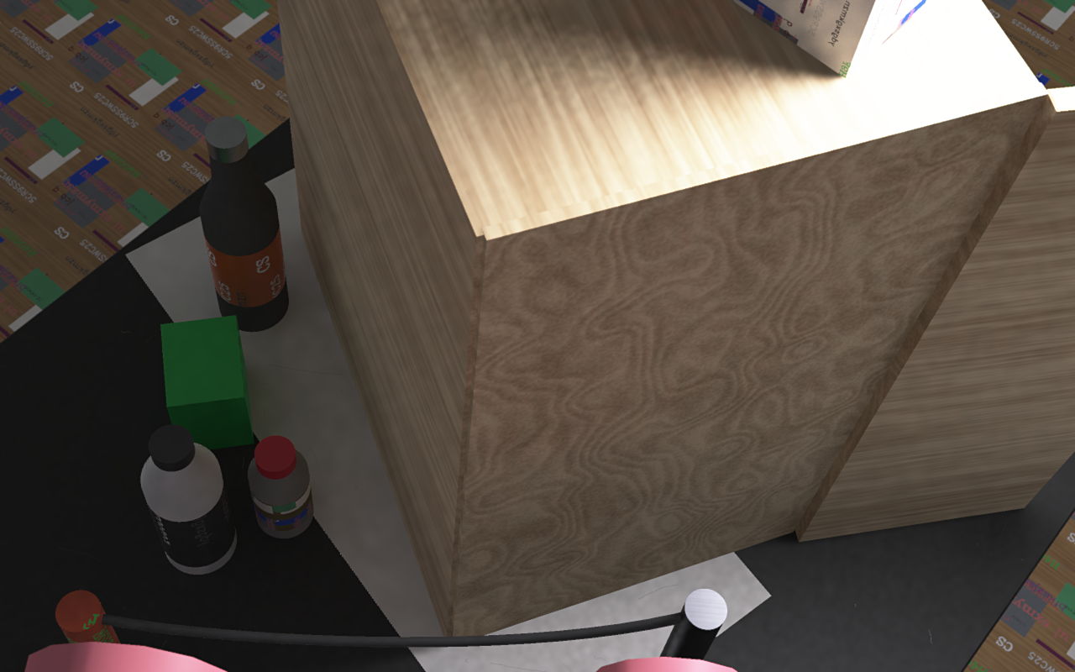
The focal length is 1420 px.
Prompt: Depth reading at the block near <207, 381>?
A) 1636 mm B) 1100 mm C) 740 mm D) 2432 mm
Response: B

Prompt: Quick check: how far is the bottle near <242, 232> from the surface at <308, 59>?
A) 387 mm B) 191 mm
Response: B

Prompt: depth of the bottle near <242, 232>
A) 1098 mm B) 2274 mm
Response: A

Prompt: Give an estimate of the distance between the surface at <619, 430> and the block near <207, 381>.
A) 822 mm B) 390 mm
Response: B

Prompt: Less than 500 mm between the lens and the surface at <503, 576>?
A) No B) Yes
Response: A

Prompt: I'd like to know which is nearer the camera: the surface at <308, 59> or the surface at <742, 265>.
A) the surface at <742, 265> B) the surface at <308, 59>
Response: A

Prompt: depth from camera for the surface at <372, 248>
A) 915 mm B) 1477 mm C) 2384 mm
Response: A

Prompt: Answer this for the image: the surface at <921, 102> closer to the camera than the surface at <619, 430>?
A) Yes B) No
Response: A

